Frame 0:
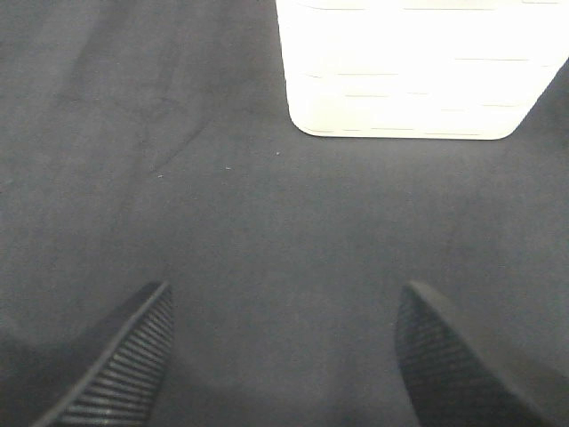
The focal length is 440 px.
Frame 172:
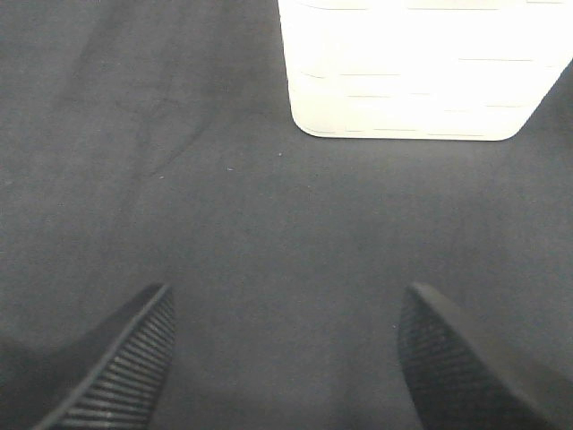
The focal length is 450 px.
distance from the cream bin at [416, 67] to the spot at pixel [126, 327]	12.2 in
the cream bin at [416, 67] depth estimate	13.4 in
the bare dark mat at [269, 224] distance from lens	14.8 in
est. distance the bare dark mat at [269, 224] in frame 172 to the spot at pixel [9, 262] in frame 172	8.3 in
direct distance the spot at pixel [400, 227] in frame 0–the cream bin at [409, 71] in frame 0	4.9 in
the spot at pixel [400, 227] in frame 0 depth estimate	14.6 in
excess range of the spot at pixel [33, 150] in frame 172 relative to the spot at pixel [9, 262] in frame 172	2.5 in
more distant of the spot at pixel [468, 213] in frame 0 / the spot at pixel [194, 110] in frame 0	The spot at pixel [194, 110] in frame 0
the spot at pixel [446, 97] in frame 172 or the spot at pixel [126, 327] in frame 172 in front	The spot at pixel [126, 327] in frame 172
